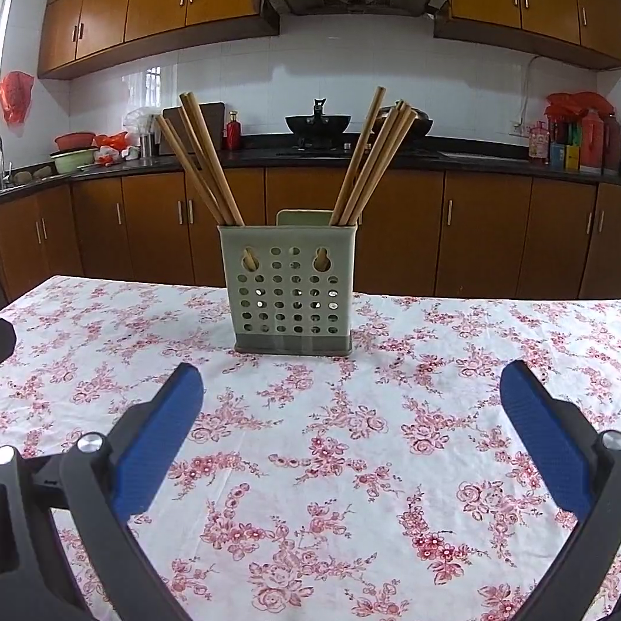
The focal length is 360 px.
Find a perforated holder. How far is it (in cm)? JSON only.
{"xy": [290, 272], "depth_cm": 33.0}
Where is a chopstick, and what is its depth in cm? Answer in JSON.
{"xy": [166, 128], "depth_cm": 25.4}
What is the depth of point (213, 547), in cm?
15.5
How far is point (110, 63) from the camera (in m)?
1.610
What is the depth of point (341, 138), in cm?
160.6
